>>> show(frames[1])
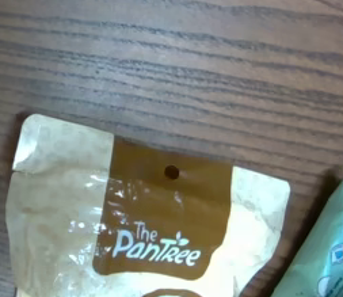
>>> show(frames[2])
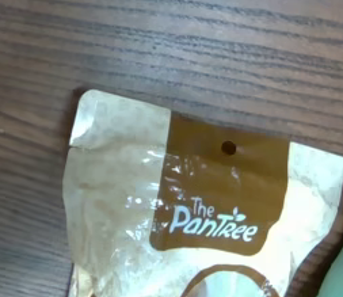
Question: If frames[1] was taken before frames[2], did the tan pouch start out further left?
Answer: yes

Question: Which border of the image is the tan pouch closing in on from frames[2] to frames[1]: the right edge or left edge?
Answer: left edge

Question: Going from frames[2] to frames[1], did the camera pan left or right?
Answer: right

